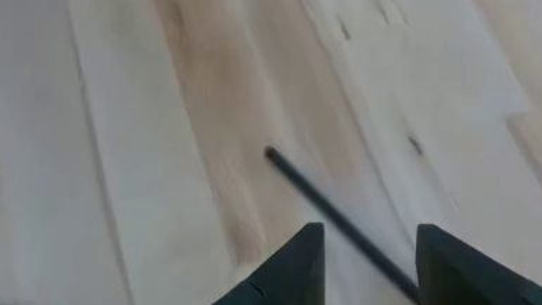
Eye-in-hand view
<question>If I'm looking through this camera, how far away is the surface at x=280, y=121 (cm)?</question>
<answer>23.0 cm.</answer>
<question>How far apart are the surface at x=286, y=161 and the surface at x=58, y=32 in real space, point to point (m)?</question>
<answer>0.138 m.</answer>
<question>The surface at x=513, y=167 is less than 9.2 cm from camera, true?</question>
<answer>No.</answer>
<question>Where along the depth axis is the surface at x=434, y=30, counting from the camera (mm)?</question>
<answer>252 mm.</answer>
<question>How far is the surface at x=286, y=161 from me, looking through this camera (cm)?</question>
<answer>22.1 cm.</answer>
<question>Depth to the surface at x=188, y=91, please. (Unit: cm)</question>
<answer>23.7 cm.</answer>
